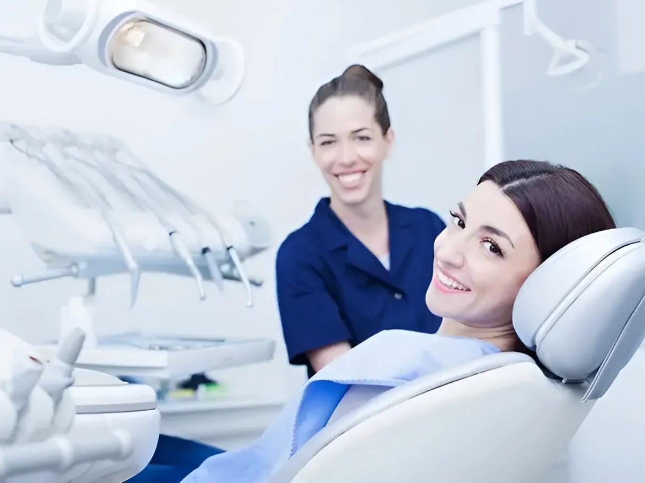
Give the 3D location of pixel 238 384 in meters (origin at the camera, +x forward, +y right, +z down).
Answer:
(1.60, -0.18, 0.31)

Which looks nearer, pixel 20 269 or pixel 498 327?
pixel 498 327

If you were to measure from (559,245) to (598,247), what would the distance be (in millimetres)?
118

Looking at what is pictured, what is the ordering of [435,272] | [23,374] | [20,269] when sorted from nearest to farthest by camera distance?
[23,374]
[435,272]
[20,269]

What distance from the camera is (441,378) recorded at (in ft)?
2.49

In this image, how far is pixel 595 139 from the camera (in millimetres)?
1579

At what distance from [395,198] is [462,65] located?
13.3 inches

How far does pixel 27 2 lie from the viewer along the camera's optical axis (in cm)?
147

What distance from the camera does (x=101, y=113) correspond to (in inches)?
60.0

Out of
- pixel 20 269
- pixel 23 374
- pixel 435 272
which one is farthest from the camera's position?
pixel 20 269

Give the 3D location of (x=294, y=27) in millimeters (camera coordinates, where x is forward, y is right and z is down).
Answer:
(1703, -63, -487)

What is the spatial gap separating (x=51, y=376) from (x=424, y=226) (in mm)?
993

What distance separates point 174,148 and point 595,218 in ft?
3.10

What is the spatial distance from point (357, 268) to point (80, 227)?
57 cm

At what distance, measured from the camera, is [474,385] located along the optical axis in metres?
0.76

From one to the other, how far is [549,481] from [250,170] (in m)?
0.96

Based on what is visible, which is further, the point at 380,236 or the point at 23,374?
the point at 380,236

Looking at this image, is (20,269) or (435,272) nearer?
(435,272)

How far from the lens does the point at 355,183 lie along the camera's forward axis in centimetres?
166

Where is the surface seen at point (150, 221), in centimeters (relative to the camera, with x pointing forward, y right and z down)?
(155, -36, -4)

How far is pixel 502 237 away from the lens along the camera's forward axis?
3.10 ft

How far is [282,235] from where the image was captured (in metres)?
1.69

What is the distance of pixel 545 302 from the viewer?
81 centimetres
